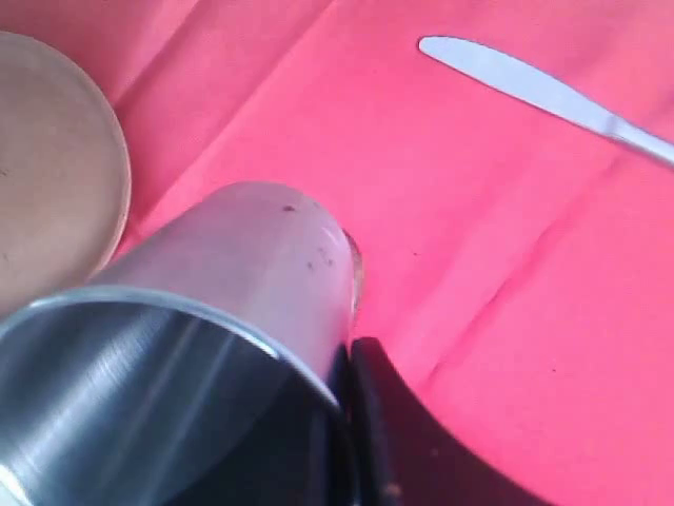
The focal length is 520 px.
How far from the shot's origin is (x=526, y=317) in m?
0.254

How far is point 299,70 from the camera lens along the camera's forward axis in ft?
0.864

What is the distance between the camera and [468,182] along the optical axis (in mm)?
257

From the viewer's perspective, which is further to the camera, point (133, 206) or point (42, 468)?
point (133, 206)

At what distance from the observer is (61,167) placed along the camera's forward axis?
265mm

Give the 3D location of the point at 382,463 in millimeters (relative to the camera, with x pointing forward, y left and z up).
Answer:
(70, -6, -31)

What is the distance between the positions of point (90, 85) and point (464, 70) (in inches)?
7.27

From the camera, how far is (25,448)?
0.106m

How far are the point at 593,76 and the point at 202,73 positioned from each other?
19.3cm

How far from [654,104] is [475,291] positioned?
123 millimetres

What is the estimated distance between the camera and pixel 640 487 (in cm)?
24.8

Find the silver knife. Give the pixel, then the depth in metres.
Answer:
(528, 89), 0.255 metres

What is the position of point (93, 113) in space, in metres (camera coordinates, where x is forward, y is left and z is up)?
(0.261, 0.120, 0.059)

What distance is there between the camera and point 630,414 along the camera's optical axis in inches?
9.81

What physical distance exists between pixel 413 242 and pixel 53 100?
0.195m

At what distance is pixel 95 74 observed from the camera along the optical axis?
10.60 inches

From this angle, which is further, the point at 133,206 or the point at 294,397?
the point at 133,206

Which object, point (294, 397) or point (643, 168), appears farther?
point (643, 168)
